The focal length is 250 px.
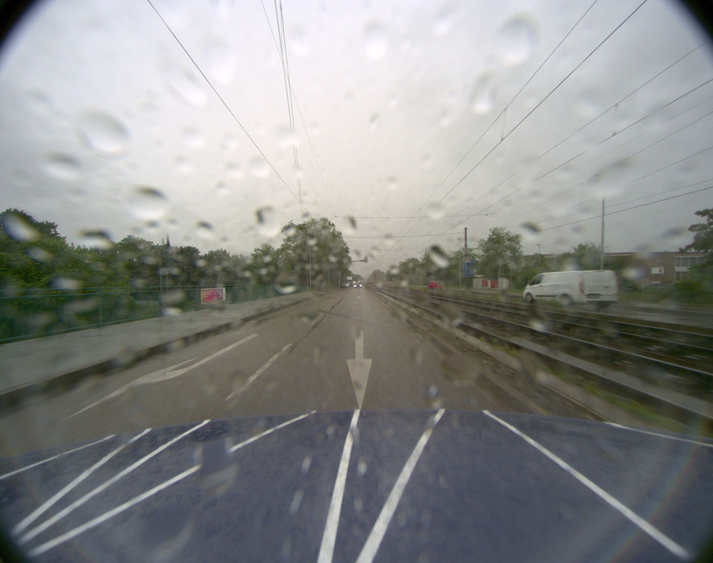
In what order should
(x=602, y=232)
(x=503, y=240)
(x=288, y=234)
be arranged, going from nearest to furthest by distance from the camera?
(x=602, y=232) → (x=288, y=234) → (x=503, y=240)

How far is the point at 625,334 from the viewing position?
718cm

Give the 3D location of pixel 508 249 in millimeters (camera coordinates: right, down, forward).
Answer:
(35649, -8173, 59376)

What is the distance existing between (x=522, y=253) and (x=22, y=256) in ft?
256

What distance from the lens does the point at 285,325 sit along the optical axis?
33.3 ft

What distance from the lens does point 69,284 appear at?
84.3 ft

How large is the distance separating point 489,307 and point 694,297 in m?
9.50

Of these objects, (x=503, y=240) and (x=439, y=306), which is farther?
(x=503, y=240)

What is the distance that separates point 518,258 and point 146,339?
214ft

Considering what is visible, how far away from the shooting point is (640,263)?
250ft

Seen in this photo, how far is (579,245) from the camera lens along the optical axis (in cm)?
4183

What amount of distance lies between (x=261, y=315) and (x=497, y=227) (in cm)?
6103

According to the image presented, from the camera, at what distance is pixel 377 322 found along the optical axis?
1018 centimetres

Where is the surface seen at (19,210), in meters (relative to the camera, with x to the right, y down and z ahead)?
(-72.09, -15.66, 53.28)

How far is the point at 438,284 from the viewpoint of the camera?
127 feet

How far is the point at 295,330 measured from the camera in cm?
898

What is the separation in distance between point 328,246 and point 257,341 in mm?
50654

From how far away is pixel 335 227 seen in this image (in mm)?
49560

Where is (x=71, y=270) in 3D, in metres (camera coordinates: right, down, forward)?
(-28.35, -1.41, 24.82)

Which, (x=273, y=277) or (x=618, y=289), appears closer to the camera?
(x=618, y=289)

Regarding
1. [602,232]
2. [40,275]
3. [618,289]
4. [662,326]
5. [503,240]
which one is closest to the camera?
[662,326]

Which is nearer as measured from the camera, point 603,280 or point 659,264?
point 603,280

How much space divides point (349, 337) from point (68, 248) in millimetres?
36651
